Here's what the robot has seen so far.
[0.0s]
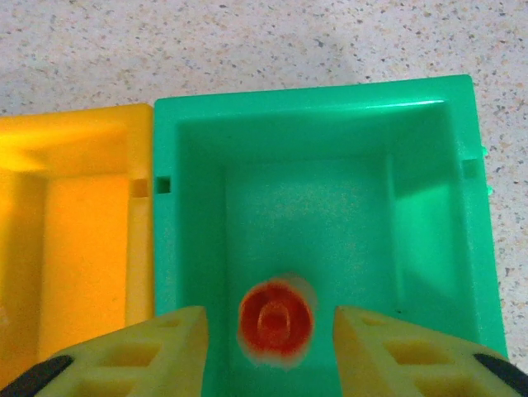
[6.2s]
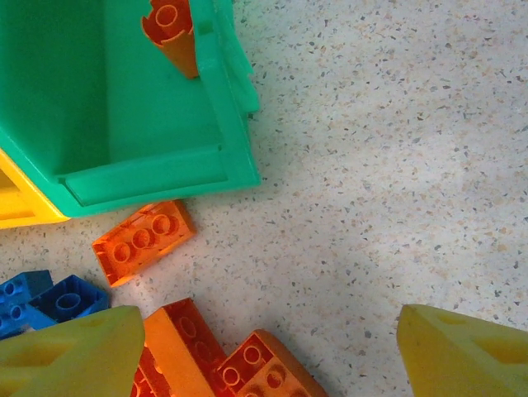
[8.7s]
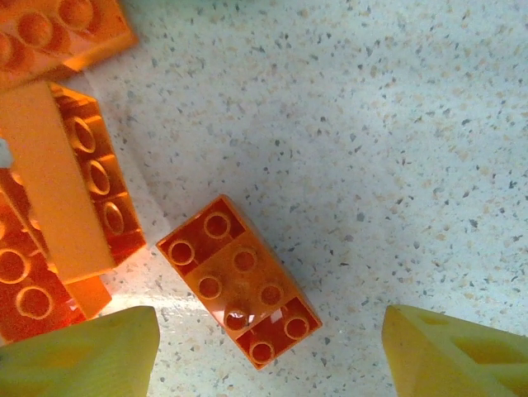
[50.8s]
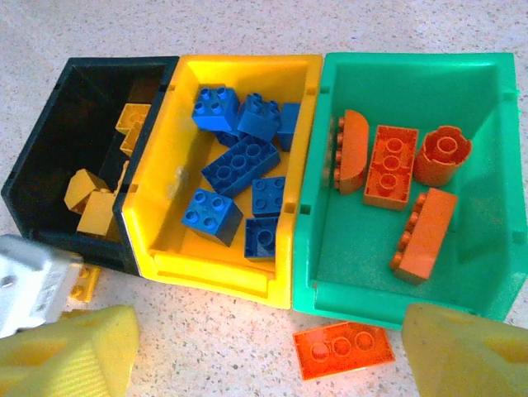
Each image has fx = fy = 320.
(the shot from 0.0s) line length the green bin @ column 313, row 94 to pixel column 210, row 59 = 119 mm.
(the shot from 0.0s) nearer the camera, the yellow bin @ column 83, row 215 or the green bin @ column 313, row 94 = The green bin.
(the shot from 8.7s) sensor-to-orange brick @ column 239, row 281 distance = 120 mm.
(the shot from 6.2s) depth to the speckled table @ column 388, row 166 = 181 mm.
